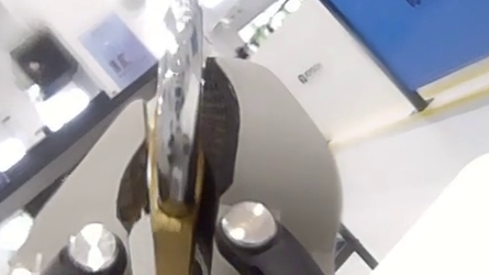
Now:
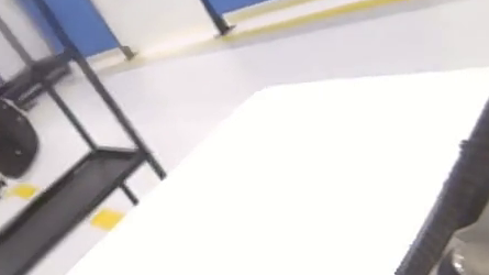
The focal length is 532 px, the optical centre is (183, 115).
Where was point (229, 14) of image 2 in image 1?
[424, 88]
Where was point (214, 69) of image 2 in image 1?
[416, 147]
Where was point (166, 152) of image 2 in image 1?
[374, 240]
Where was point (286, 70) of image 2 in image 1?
out of view
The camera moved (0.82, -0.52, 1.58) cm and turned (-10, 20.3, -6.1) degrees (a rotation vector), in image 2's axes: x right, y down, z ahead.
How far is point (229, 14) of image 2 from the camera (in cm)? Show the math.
Same point in image 1: (424, 88)
Lens distortion: small
With the camera's turn undone = (424, 88) rotated by (10, -20.3, 6.1) degrees = (229, 14)
Parallax in x = 229 - 229 = 0 px, too small to triangulate
Estimated depth ≈ 369.3 cm
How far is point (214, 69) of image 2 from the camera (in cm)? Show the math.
Same point in image 1: (416, 147)
Lens distortion: small
With the camera's turn undone = (416, 147) rotated by (10, -20.3, 6.1) degrees = (215, 67)
Parallax in y = 67 - 69 = -2 px, too small to triangulate
Estimated depth ≈ 319.7 cm
